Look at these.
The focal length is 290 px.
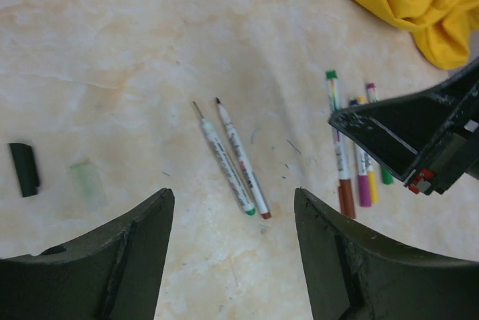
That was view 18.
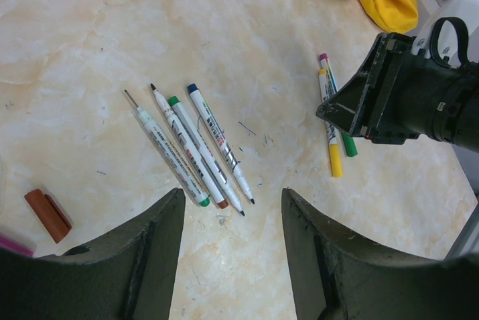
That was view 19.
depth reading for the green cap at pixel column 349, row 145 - 14.8 inches
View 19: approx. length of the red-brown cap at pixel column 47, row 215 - 1.6 inches
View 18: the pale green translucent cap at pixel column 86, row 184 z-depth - 9.5 inches
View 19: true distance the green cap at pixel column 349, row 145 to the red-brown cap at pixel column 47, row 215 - 13.3 inches
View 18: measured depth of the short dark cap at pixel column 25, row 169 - 8.5 inches
